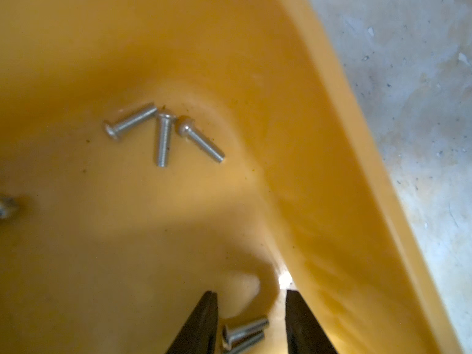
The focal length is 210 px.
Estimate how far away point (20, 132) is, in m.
0.083
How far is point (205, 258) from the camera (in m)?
0.099
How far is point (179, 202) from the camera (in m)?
0.098
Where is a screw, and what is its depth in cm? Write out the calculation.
Pixel: (186, 129)
Edge pixels: (179, 121), (224, 154)
Size in the image = √((224 - 179)² + (154 - 121)²) = 56 px
True size ≈ 2.5 cm
Depth = focal length · true size / size in the image = 210 · 2.5 / 56 = 9.4 cm
